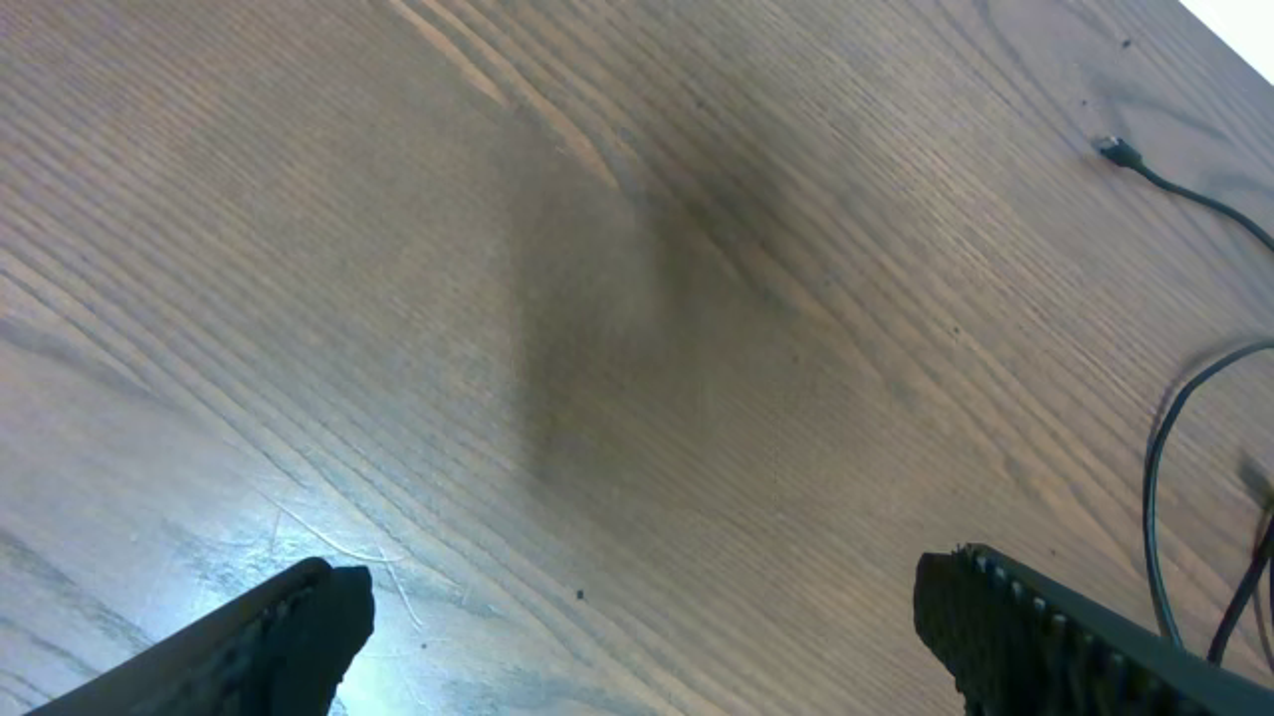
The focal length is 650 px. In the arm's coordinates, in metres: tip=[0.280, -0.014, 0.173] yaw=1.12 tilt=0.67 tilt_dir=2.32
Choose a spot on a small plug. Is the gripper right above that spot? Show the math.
Small plug: at (1111, 148)
Going straight down, the gripper lands at: (517, 509)
Offset right in the picture ≈ 0.335 m
Offset up in the picture ≈ 0.205 m
Picture right, in the arm's axes = (cos(yaw), sin(yaw)) = (cos(1.12), sin(1.12)) = (0.436, 0.900)
Picture up, in the arm's axes = (-sin(yaw), cos(yaw)) = (-0.900, 0.436)
Move = offset right · picture right + offset up · picture up = 0.335 · (0.436, 0.900) + 0.205 · (-0.900, 0.436) = (-0.038, 0.391) m
Goal = tip + move = (0.280, -0.014) + (-0.038, 0.391) = (0.242, 0.377) m
Distance to move = √((-0.038)² + 0.391²) = 0.393 m
Lined up (within 0.02 m)? 0.393 ≥ 0.02, so no
